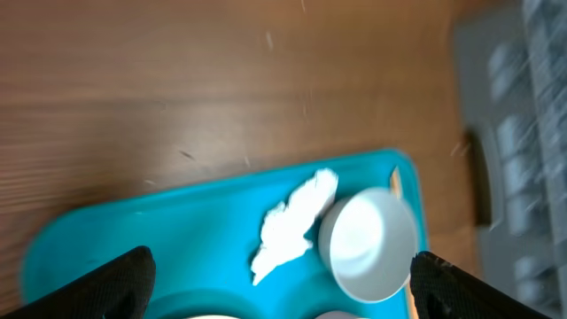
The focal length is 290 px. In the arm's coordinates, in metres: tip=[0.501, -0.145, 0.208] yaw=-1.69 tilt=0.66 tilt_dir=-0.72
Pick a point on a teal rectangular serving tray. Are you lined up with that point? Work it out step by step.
Teal rectangular serving tray: pixel (196, 222)
Going straight down, the gripper lands at: (199, 208)
Offset right in the image ≈ -0.002 m
Offset up in the image ≈ -0.014 m
Image right, in the arm's axes = (cos(yaw), sin(yaw)) = (cos(-1.69), sin(-1.69)) = (-0.119, -0.993)
Image up, in the arm's axes = (-sin(yaw), cos(yaw)) = (0.993, -0.119)
Move = offset right × image right + offset up × image up = -0.002 × (-0.119, -0.993) + (-0.014) × (0.993, -0.119) = (-0.014, 0.004) m
New position = tip + move = (0.501, -0.145) + (-0.014, 0.004) = (0.487, -0.141) m
Length of the move = √((-0.014)² + 0.004²) = 0.015 m
Lined up (within 0.02 m)? 0.015 < 0.02, so yes
